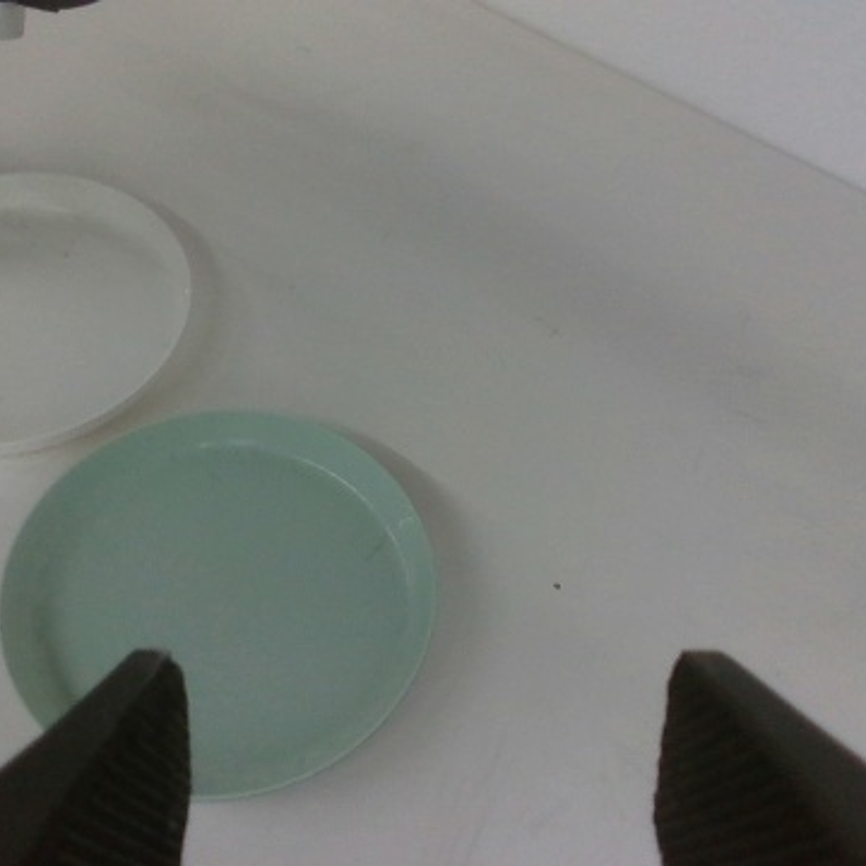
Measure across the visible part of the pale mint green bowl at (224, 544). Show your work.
Physical size ≈ 18.3 cm
Opposite edges: (37, 507), (409, 682)
Apparent size = √((409 - 37)² + (682 - 507)²) = 411 px
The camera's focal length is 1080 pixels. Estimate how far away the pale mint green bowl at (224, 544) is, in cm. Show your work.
Depth = focal length × physical size / apparent size = 1080 × 18.3 / 411 = 48.1 cm
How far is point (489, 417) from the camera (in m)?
0.545
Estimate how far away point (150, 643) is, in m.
0.466
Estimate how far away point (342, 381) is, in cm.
55.7
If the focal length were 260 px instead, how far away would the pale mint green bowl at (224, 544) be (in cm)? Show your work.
Depth = focal length × physical size / apparent size = 260 × 18.3 / 411 = 11.6 cm
